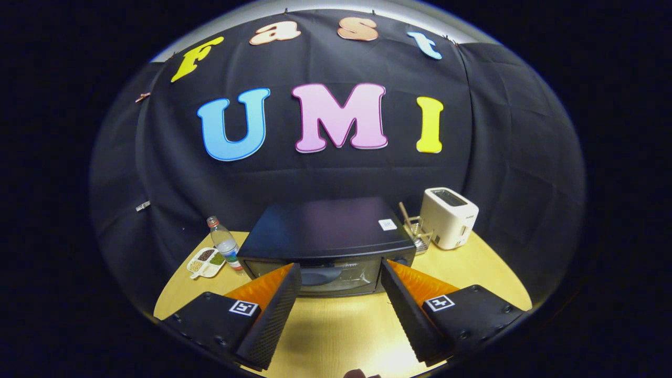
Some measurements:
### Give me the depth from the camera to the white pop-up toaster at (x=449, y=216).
Approx. 40.3 cm.

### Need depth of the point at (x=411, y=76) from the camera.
Approx. 52.2 cm.

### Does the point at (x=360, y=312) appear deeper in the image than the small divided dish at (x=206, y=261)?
No.

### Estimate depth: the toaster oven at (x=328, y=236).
Approx. 29.4 cm.

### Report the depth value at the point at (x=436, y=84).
Approx. 54.1 cm.

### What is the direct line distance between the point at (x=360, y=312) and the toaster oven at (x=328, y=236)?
Approx. 21.0 cm.

